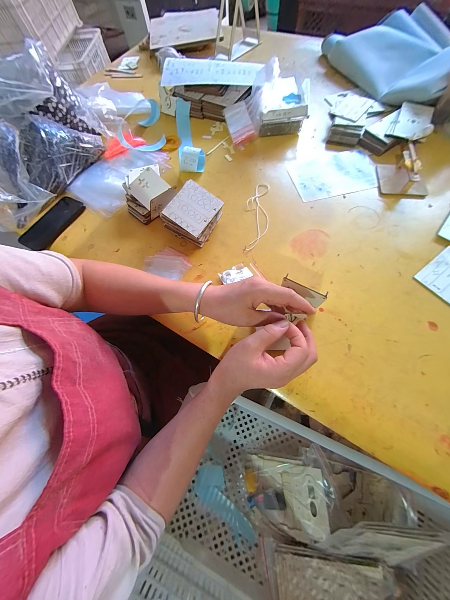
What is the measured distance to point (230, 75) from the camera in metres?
0.60

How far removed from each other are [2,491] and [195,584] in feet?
2.03

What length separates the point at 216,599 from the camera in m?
0.48

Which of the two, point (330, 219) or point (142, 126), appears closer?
point (330, 219)

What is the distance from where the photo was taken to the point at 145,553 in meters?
0.24

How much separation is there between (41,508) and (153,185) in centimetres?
53.1

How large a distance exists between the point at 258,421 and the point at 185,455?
0.47m

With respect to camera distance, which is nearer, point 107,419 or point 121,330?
point 107,419

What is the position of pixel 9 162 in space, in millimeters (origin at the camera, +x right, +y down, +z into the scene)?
(-480, -307, 462)

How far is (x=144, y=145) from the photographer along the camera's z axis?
0.63 m

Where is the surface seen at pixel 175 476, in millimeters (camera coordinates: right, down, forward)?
(-63, 225, 271)

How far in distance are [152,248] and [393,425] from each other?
0.54m

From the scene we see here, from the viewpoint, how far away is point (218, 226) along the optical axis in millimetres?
490

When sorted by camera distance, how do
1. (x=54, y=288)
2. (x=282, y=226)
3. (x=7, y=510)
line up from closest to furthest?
(x=7, y=510) < (x=54, y=288) < (x=282, y=226)

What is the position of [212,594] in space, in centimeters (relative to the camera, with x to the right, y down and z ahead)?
(-2.9, 66.4, 48.2)

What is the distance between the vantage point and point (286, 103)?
564mm

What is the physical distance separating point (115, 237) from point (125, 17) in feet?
7.85

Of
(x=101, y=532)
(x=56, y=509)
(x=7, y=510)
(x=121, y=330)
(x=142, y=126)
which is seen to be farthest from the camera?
(x=142, y=126)

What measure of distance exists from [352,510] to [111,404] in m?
0.67

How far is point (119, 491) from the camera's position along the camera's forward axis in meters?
0.26

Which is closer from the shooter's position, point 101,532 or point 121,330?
point 101,532

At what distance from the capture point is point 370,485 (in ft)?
1.82

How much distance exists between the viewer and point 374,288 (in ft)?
1.33
